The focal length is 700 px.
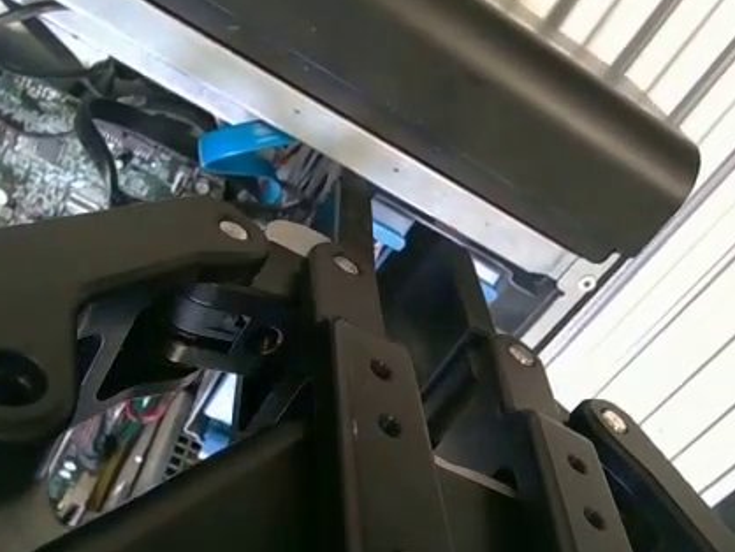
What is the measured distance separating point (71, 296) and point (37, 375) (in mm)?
13

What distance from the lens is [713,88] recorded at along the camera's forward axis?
0.323 meters

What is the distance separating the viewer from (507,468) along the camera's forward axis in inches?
4.25

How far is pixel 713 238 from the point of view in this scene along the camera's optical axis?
1.196ft

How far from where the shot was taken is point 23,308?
0.253ft

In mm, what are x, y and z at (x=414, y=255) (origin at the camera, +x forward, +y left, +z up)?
(185, -12, 5)

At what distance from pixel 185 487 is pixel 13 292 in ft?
0.097

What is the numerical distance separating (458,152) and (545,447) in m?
0.090

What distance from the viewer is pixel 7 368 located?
7.2 centimetres

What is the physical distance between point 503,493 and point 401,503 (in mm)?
28

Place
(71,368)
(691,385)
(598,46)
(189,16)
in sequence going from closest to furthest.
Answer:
(71,368)
(189,16)
(598,46)
(691,385)

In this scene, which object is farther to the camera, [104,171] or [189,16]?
[104,171]

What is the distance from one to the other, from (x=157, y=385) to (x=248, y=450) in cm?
4.3

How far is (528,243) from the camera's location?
184mm

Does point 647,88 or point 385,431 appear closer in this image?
point 385,431

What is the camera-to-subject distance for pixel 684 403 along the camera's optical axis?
1.396 ft

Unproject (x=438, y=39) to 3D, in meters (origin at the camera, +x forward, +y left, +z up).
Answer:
(0.158, -0.016, 0.054)

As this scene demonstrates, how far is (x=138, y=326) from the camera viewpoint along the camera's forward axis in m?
0.109

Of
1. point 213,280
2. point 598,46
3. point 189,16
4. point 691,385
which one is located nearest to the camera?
point 213,280

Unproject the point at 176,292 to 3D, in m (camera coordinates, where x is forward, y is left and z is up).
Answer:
(0.106, 0.029, -0.003)

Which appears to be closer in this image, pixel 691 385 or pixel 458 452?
pixel 458 452

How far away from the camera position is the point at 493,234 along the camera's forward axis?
0.182 meters

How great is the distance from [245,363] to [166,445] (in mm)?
215
